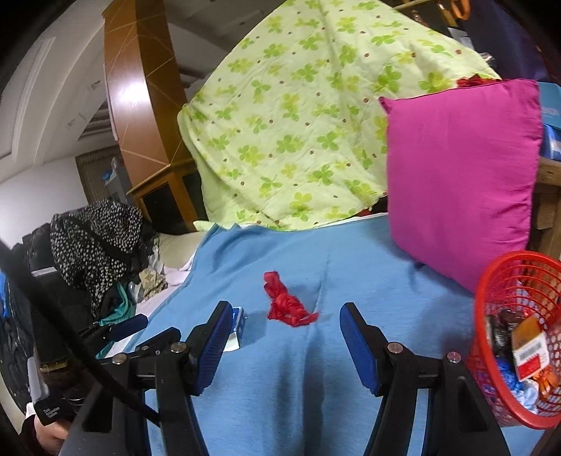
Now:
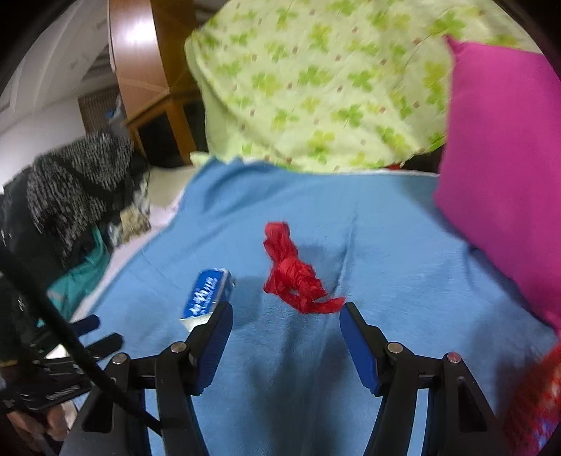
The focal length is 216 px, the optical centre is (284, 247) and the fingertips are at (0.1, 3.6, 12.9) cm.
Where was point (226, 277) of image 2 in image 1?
[241, 312]
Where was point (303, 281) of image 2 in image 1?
[291, 306]
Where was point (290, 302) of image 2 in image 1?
[285, 322]
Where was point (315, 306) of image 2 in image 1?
[301, 322]
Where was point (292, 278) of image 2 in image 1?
[284, 306]
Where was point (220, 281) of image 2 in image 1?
[236, 315]
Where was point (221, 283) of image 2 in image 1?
[237, 317]
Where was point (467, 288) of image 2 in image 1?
[410, 293]
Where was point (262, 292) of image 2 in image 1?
[266, 319]
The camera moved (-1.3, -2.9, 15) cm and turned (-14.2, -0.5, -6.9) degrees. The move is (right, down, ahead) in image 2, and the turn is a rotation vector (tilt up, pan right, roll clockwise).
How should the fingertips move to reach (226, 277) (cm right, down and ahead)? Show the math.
Match in image 1: (241, 312)
Lens distortion: too large to triangulate
Depth ≈ 29.2 cm
Right of the camera ≈ -8.1 cm
Down from the camera ≈ 4.2 cm
From the fingertips = (right, down, depth) − fingertips = (-8.1, 4.2, 29.2) − (0.1, 3.6, 12.9) = (-8.2, 0.6, 16.3) cm
Between the fingers? no
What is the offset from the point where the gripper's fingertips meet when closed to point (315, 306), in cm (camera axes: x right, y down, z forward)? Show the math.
Match in image 1: (301, 322)
Lens distortion: too large to triangulate
Depth ≈ 24.8 cm
Right of the camera ≈ 3.7 cm
Down from the camera ≈ 7.0 cm
From the fingertips = (right, down, depth) − fingertips = (3.7, 7.0, 24.8) − (0.1, 3.6, 12.9) = (3.6, 3.4, 11.9) cm
Between the fingers? no
